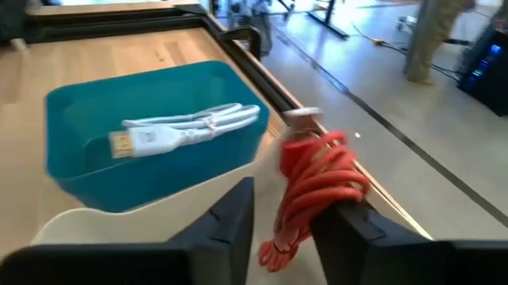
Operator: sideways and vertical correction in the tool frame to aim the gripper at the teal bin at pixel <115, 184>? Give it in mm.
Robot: Shift 123 mm left and 45 mm down.
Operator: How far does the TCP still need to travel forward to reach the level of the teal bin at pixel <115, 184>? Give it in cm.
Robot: It's 8.0 cm.
